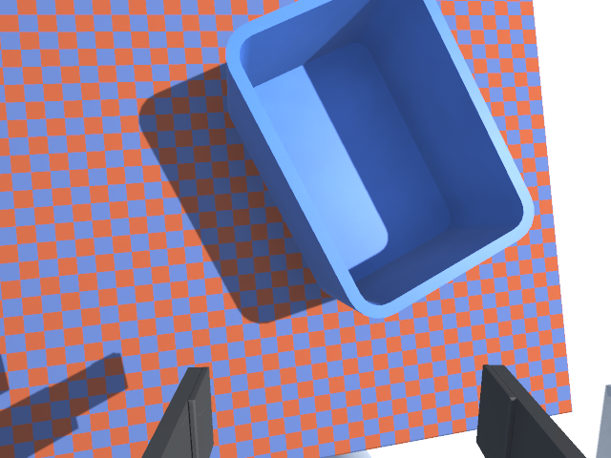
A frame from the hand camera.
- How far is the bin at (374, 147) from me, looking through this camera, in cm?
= 30.4
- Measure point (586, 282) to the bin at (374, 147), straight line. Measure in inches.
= 55.0
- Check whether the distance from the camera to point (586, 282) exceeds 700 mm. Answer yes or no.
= Yes
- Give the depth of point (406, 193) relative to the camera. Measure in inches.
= 12.1
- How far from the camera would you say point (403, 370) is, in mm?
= 307
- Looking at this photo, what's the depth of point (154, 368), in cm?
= 27.7
